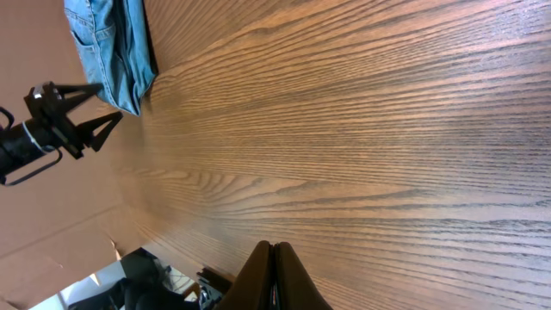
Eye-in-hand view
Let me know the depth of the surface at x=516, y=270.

7.2 inches.

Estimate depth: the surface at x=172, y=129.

18.0 inches.

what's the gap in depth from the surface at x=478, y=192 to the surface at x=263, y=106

4.4 inches.

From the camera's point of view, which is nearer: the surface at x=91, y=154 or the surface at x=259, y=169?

The surface at x=259, y=169.

